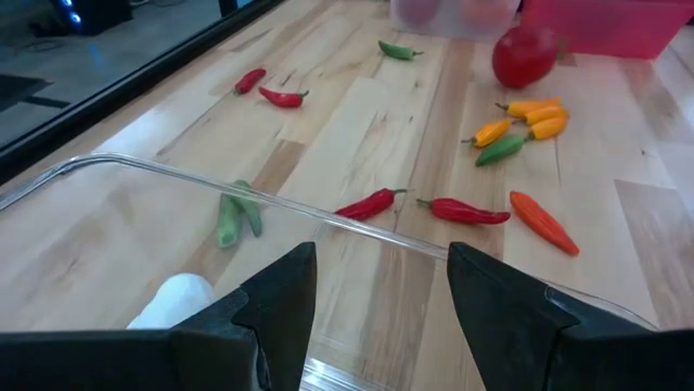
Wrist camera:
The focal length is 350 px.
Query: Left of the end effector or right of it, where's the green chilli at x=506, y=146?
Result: right
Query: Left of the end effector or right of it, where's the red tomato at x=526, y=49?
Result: right
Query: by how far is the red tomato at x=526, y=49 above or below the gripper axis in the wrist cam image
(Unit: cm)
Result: up: 7.8
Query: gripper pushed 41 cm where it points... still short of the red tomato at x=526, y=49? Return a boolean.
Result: False
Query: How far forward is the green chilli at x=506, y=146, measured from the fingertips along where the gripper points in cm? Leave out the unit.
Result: 21.1
